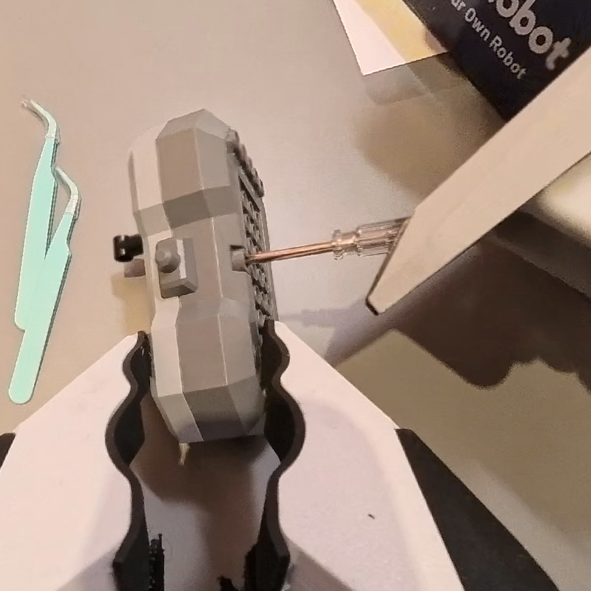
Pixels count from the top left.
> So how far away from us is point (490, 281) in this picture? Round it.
~23 cm
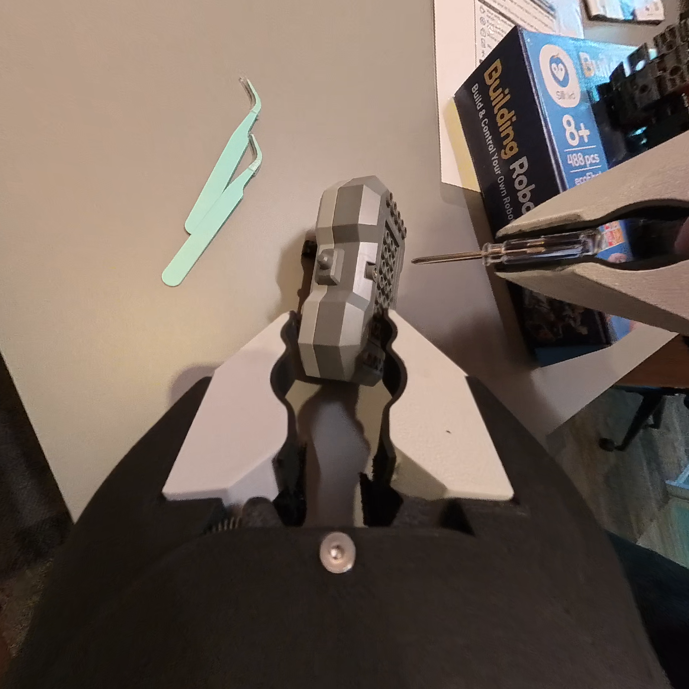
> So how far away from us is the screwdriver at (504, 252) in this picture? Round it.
~11 cm
